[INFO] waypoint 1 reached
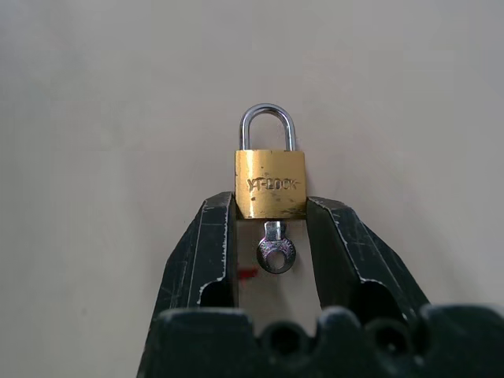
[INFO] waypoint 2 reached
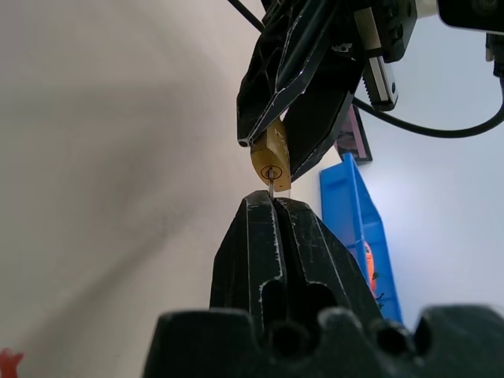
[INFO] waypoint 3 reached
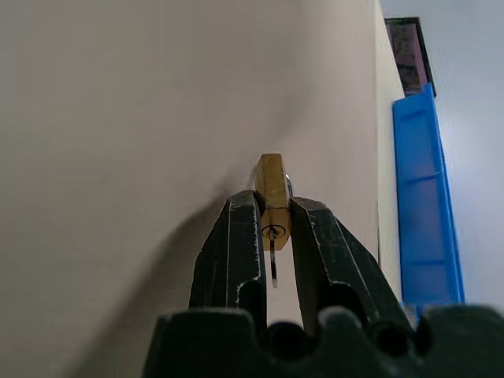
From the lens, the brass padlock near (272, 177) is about 0.109 m away.
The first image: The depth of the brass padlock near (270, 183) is 0.102 m.
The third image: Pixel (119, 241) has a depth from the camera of 0.081 m.
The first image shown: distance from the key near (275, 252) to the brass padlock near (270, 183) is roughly 0.022 m
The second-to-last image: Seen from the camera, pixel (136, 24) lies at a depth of 0.219 m.
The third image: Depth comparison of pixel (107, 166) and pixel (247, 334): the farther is pixel (107, 166).
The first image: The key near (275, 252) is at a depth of 0.099 m.
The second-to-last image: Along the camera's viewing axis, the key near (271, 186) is 0.117 m out.
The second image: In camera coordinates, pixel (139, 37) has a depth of 0.218 m.
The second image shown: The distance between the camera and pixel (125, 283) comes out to 0.157 m.
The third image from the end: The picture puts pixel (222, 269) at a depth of 0.064 m.
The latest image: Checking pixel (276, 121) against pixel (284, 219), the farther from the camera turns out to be pixel (276, 121).
